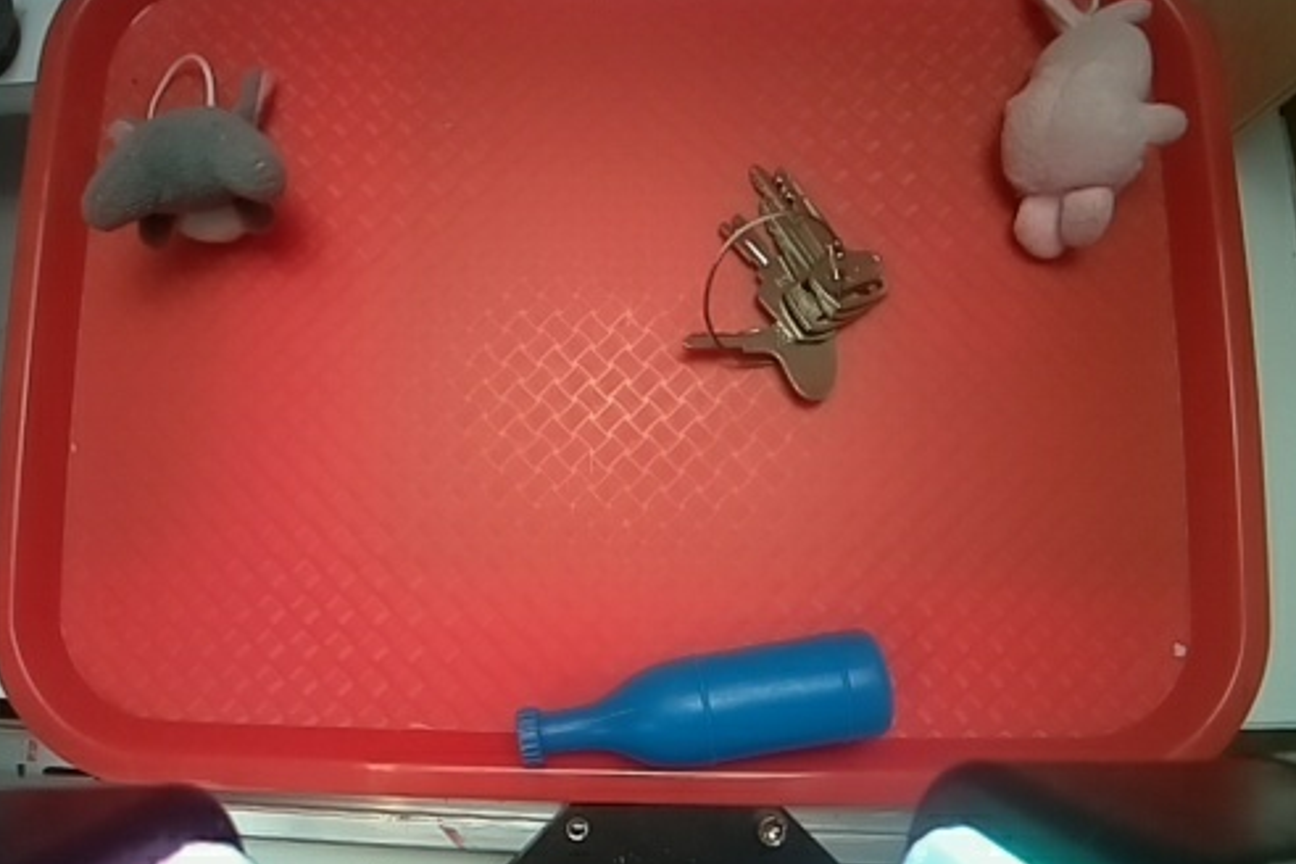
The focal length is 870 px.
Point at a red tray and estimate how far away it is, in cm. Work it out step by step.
Pixel: (538, 546)
Opposite edges: (8, 343), (1252, 357)
Size in the image = sqrt((1252 - 8)**2 + (357 - 343)**2) = 1244 px
True size ~ 40.9 cm
Distance = focal length * true size / size in the image = 870 * 40.9 / 1244 = 28.6 cm
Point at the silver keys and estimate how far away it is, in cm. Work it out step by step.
Pixel: (791, 283)
Opposite edges: (719, 252), (856, 320)
Size in the image = sqrt((856 - 719)**2 + (320 - 252)**2) = 153 px
True size ~ 5.0 cm
Distance = focal length * true size / size in the image = 870 * 5.0 / 153 = 28.4 cm
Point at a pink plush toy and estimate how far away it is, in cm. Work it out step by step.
Pixel: (1081, 109)
Opposite edges: (1008, 104), (1178, 138)
Size in the image = sqrt((1178 - 1008)**2 + (138 - 104)**2) = 173 px
True size ~ 5.3 cm
Distance = focal length * true size / size in the image = 870 * 5.3 / 173 = 26.7 cm
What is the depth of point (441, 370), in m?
0.288
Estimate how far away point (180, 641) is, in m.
0.283
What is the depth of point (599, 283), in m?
0.289
